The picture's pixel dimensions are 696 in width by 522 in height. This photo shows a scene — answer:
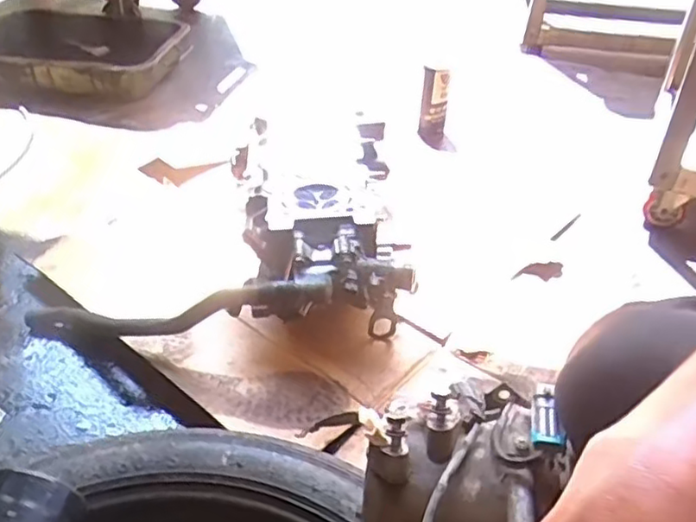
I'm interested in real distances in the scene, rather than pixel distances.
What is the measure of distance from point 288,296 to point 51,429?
1.115 feet

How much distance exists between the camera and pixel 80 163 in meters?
1.278

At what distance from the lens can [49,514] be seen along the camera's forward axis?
0.425 meters

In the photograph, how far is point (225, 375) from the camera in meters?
0.828

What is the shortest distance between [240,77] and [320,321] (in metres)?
1.005

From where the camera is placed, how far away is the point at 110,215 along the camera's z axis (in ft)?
3.922

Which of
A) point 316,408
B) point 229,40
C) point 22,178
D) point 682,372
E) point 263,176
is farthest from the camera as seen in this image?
point 229,40

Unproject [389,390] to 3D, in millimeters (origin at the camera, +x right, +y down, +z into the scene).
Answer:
(56, 172, 862)

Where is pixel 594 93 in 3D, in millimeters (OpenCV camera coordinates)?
(752, -510, 1969)

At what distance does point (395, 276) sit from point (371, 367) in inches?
6.71

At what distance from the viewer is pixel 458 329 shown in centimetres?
225.6

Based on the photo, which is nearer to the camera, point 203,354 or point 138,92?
point 203,354

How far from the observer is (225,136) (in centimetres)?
123.9

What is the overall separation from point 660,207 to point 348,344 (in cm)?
68.1

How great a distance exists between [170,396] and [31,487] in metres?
0.377

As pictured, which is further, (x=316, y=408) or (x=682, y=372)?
(x=316, y=408)

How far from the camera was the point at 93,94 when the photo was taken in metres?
1.579

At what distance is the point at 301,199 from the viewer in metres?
0.880

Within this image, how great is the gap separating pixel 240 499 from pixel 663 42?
2290 millimetres

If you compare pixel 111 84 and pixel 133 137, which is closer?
pixel 133 137

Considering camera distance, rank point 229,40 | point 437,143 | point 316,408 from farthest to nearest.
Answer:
point 229,40 > point 437,143 > point 316,408

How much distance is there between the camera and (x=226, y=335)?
897mm

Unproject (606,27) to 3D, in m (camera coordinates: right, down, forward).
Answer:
(0.950, -0.858, 2.369)
